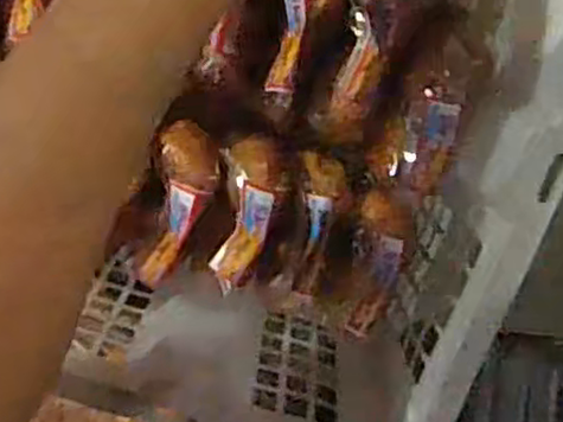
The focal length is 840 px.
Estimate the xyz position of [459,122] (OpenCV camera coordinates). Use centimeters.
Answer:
(8.1, -4.0, 38.5)

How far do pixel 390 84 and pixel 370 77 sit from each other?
0.03 m

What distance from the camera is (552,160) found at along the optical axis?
333 millimetres

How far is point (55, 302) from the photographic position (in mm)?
276

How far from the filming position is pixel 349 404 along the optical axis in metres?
0.41

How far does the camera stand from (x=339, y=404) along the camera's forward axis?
406 mm

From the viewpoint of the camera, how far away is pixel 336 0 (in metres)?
0.40

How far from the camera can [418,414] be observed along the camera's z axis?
37.0 centimetres

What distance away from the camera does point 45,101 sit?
0.26 metres

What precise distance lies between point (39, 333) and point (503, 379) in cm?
113.3

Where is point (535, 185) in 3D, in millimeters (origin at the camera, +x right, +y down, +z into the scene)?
(101, -10, 334)

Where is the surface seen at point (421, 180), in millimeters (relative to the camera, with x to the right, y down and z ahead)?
(67, -14, 401)

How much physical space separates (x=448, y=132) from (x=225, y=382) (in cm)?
15.4

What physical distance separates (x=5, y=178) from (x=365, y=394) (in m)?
0.22

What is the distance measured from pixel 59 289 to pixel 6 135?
5.4 cm

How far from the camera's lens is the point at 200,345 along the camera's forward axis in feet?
1.26

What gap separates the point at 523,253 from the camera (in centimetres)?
34.4
